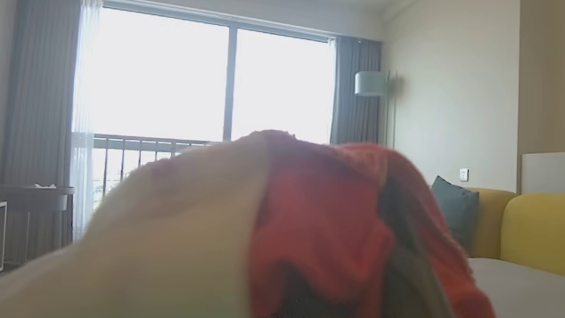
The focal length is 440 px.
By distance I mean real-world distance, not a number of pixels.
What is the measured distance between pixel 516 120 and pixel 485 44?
573 millimetres

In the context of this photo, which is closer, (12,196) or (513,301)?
(513,301)

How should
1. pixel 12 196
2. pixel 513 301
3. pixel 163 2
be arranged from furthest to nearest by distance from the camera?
pixel 163 2 > pixel 12 196 > pixel 513 301

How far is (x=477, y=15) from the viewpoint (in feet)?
8.318

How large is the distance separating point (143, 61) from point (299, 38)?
49.32 inches

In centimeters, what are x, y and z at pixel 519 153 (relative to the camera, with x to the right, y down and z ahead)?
(123.8, -2.2, 212.9)

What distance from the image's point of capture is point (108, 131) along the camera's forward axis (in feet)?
11.471

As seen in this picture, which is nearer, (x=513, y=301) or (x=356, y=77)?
(x=513, y=301)

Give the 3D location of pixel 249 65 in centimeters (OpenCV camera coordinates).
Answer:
(-27.2, -78.2, 375.0)

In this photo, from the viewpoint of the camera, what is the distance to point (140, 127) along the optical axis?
11.648 feet

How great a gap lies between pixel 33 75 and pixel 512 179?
3.055m

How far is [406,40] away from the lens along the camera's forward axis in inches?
133.60

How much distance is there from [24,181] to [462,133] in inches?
109.47

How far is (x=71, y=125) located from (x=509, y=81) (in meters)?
2.787

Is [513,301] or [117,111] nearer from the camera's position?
[513,301]

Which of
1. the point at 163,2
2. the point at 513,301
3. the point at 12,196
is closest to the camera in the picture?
the point at 513,301

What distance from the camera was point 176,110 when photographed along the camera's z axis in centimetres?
361.4

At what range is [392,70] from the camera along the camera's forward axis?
361.1cm

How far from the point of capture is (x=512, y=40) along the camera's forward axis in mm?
2219

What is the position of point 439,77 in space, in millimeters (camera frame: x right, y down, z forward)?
(1081, -570, 2891)

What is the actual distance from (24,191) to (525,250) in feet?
8.913

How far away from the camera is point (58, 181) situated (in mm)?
3119

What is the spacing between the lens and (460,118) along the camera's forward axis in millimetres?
2632
